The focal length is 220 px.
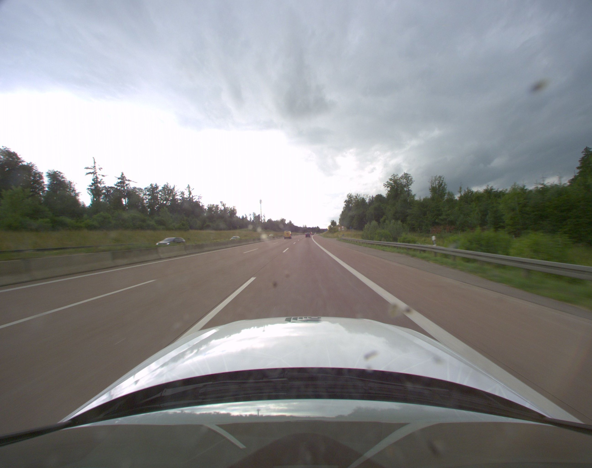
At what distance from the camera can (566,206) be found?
24294 millimetres

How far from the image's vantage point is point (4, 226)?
29.0 meters

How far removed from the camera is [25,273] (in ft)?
26.3

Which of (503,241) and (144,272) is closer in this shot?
(144,272)

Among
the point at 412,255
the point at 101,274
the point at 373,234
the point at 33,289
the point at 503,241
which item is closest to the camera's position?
the point at 33,289

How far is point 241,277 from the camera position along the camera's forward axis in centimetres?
810

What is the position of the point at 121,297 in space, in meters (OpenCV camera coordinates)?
(-4.57, 1.63, 5.67)

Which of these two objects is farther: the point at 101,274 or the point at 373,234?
the point at 373,234

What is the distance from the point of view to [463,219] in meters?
43.9

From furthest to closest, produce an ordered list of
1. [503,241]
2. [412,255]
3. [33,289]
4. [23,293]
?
[412,255] → [503,241] → [33,289] → [23,293]

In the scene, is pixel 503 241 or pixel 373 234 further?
pixel 373 234

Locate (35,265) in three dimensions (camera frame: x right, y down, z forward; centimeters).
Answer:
(-999, 121, 838)

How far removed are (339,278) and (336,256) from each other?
7.51 m

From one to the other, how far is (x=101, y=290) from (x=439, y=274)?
1097 cm

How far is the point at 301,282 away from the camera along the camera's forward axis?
276 inches

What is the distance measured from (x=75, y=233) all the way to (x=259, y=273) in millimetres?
43069

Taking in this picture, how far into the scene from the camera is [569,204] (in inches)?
952

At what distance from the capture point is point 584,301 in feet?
14.6

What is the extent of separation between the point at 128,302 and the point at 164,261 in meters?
10.1

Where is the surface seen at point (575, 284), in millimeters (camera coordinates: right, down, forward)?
(6380, 1185, 5129)

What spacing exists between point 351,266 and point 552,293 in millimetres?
6386

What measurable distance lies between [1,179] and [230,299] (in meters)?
107

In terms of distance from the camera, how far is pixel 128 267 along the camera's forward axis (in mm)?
11494
